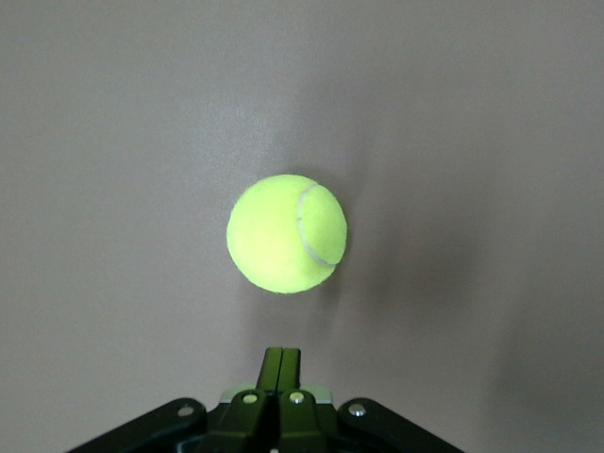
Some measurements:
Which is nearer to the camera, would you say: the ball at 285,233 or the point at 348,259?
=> the ball at 285,233
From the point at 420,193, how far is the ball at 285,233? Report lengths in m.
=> ~0.10 meters
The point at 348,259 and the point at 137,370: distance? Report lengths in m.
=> ~0.16 meters
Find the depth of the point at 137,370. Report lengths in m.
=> ~0.25 meters
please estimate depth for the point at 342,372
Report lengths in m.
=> ~0.25 meters
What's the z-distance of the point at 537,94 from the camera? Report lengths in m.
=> ~0.23 meters
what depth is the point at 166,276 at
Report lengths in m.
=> ~0.24 meters
